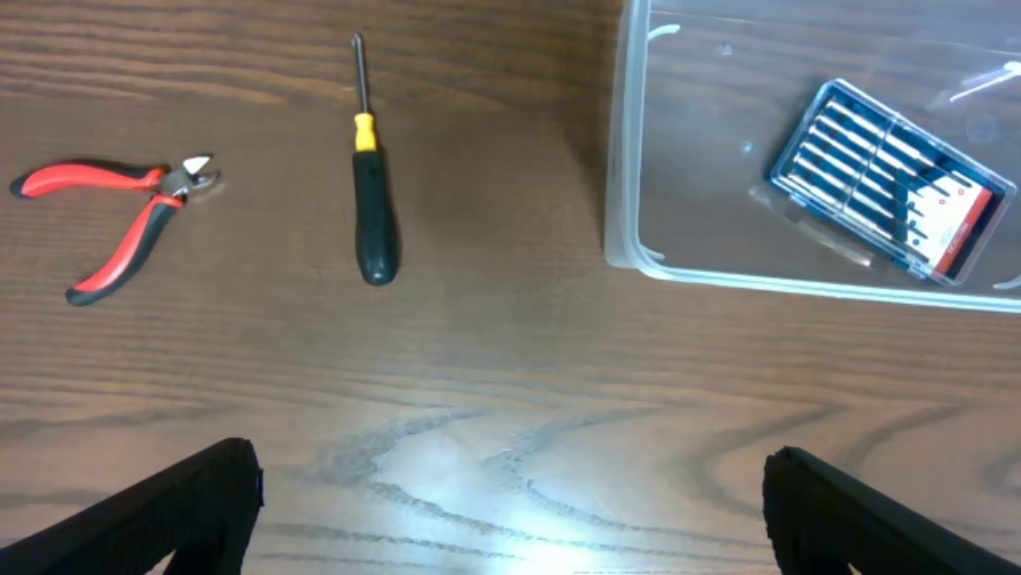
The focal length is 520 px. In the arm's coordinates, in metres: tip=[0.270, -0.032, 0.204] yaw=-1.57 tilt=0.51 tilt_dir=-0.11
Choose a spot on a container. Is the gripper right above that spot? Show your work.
Container: pixel (626, 192)
Where the gripper would land: (489, 364)
Gap right in the image ≈ 0.082 m
Gap up in the image ≈ 0.105 m
Image right, in the arm's axes = (cos(yaw), sin(yaw)) = (cos(-1.57), sin(-1.57)) = (0.001, -1.000)
Image up, in the arm's axes = (-sin(yaw), cos(yaw)) = (1.000, 0.001)
Move = gap right * image right + gap up * image up = 0.082 * (0.001, -1.000) + 0.105 * (1.000, 0.001) = (0.105, -0.082) m
New position = tip + move = (0.270, -0.032) + (0.105, -0.082) = (0.375, -0.114) m
Length of the move = sqrt(0.105^2 + (-0.082)^2) = 0.133 m
Lined up (within 0.02 m)? 0.133 >= 0.02, so no
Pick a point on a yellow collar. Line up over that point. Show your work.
Yellow collar: pixel (366, 133)
Where the gripper would land: (489, 364)
Gap right in the image ≈ -0.075 m
Gap up in the image ≈ 0.135 m
Image right, in the arm's axes = (cos(yaw), sin(yaw)) = (cos(-1.57), sin(-1.57)) = (0.001, -1.000)
Image up, in the arm's axes = (-sin(yaw), cos(yaw)) = (1.000, 0.001)
Move = gap right * image right + gap up * image up = -0.075 * (0.001, -1.000) + 0.135 * (1.000, 0.001) = (0.135, 0.075) m
New position = tip + move = (0.270, -0.032) + (0.135, 0.075) = (0.405, 0.043) m
Length of the move = sqrt(0.135^2 + 0.075^2) = 0.154 m
Already lined up (within 0.02 m)? 0.154 >= 0.02, so no
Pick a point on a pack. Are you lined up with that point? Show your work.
Pack: pixel (889, 179)
Where the gripper would land: (489, 364)
Gap right in the image ≈ 0.251 m
Gap up in the image ≈ 0.117 m
Image right, in the arm's axes = (cos(yaw), sin(yaw)) = (cos(-1.57), sin(-1.57)) = (0.001, -1.000)
Image up, in the arm's axes = (-sin(yaw), cos(yaw)) = (1.000, 0.001)
Move = gap right * image right + gap up * image up = 0.251 * (0.001, -1.000) + 0.117 * (1.000, 0.001) = (0.117, -0.251) m
New position = tip + move = (0.270, -0.032) + (0.117, -0.251) = (0.387, -0.283) m
Length of the move = sqrt(0.117^2 + (-0.251)^2) = 0.277 m
Lined up (within 0.02 m)? 0.277 >= 0.02, so no
